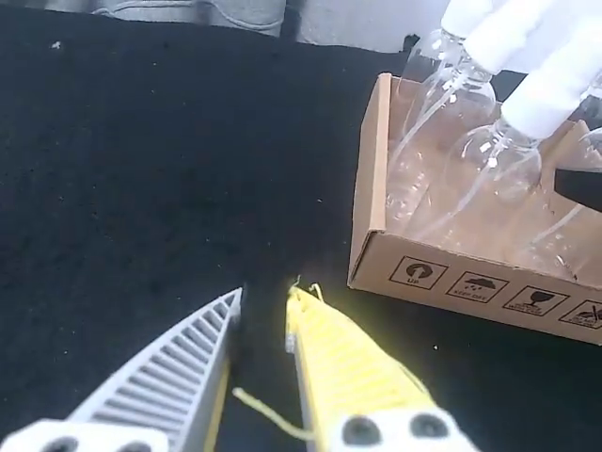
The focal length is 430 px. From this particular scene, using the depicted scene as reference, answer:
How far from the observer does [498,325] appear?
0.243m

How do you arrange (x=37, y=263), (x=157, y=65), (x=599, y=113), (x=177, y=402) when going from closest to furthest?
1. (x=177, y=402)
2. (x=37, y=263)
3. (x=599, y=113)
4. (x=157, y=65)

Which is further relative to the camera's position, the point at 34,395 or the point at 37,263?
the point at 37,263

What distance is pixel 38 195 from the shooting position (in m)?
0.258

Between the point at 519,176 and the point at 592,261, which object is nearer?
the point at 519,176

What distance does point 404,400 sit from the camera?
87mm

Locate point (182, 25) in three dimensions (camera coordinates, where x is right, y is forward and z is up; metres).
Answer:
(-0.105, 0.414, 0.187)

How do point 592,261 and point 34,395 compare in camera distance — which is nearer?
point 34,395

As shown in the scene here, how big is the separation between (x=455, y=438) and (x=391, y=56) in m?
0.422

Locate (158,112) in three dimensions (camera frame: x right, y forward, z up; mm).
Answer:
(-101, 326, 82)

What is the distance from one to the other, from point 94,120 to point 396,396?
0.296 meters

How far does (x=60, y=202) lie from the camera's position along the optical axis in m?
0.257

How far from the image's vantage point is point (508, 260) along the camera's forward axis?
27.5 centimetres

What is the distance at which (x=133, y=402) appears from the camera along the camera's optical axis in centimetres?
8.2

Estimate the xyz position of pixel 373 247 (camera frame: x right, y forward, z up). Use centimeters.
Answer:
(4.1, 21.0, -1.3)

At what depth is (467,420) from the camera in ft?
0.674

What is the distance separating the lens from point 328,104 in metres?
0.365

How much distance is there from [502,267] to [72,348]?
0.206 metres

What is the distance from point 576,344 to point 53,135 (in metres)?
0.352

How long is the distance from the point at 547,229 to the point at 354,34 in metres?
0.382

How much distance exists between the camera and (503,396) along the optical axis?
21.6cm

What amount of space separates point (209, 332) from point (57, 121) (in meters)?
0.262

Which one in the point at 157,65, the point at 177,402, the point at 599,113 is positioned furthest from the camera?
the point at 157,65
